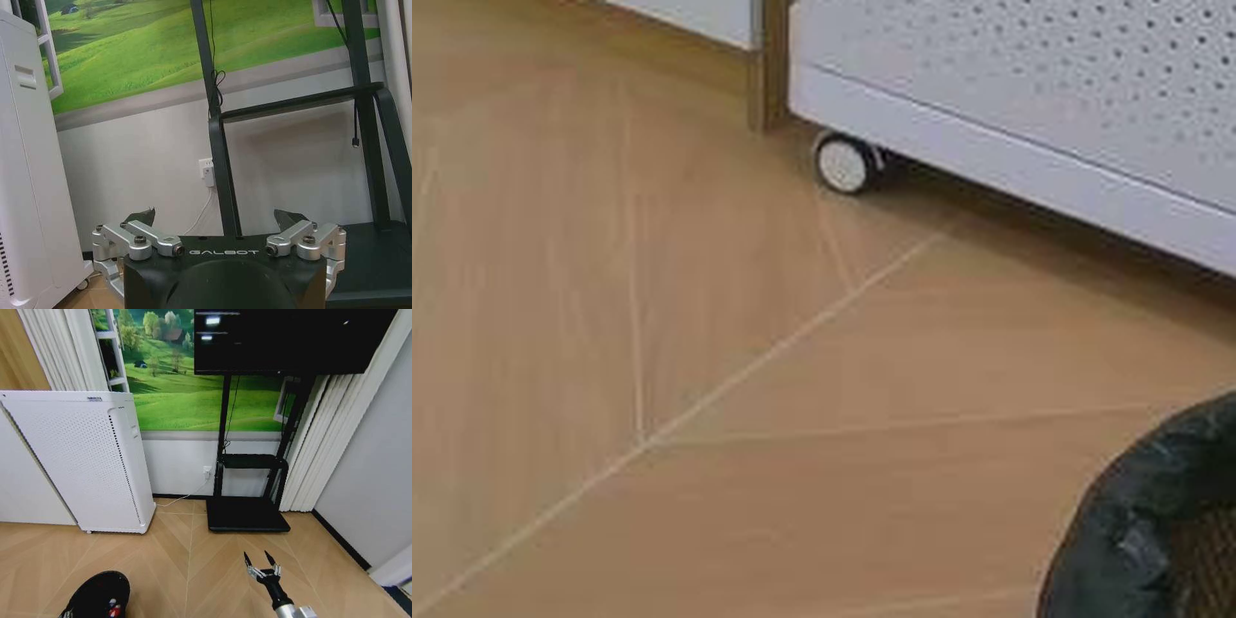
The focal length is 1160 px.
Need to know if the surface at column 743, row 122 is further from the camera than the surface at column 451, row 310. True or false?

true

Need to know if the surface at column 1087, row 390 is further from the camera than the surface at column 728, row 145. True or false?

false

Need to know if the surface at column 581, row 513 is further from the camera than the surface at column 763, row 193. True or false?

false

